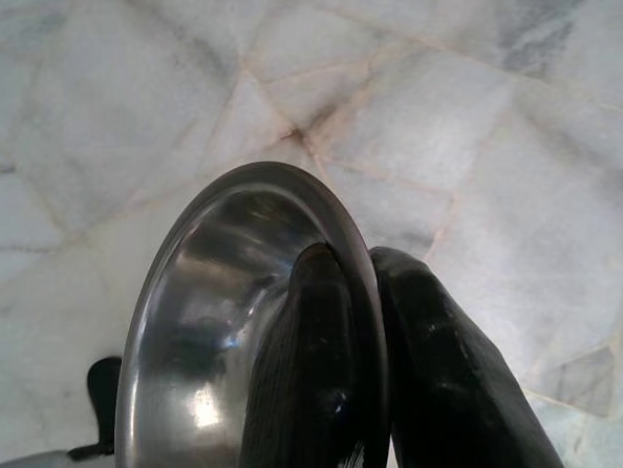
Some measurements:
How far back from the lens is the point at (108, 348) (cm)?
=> about 63.1 centimetres
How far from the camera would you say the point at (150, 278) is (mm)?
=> about 167 millimetres
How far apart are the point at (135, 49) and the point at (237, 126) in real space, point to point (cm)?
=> about 22.0 centimetres
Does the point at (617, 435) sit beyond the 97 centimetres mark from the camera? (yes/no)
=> no
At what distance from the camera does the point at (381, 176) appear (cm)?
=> about 65.8 centimetres
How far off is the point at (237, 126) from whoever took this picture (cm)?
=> about 67.2 centimetres
